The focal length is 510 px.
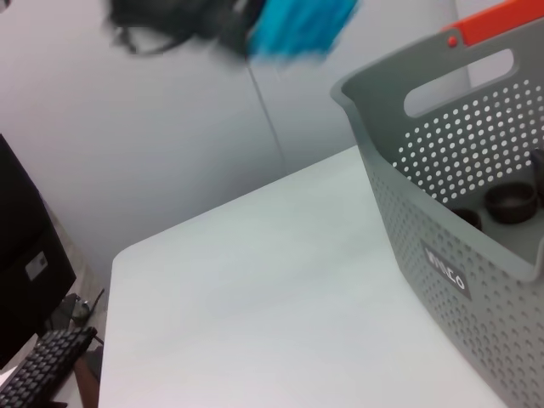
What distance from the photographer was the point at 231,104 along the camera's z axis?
2.605 feet

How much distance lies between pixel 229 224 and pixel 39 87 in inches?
13.54

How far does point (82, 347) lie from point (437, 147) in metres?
0.725

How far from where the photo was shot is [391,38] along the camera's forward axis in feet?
2.564

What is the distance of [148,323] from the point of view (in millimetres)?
565

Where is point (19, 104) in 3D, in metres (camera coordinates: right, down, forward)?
(-0.373, -0.148, 0.754)

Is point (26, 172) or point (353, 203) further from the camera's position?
point (26, 172)

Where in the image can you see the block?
(301,25)

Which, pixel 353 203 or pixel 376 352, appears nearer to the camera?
pixel 376 352

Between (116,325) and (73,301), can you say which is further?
(73,301)

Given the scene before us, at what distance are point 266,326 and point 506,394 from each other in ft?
0.735

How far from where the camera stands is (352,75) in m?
0.422

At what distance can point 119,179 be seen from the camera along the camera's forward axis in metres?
0.831

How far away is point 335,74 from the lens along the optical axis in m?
0.802

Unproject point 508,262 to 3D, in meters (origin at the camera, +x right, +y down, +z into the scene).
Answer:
(0.105, 0.026, 0.236)

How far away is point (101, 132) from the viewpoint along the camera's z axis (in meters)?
0.788

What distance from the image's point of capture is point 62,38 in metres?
0.714
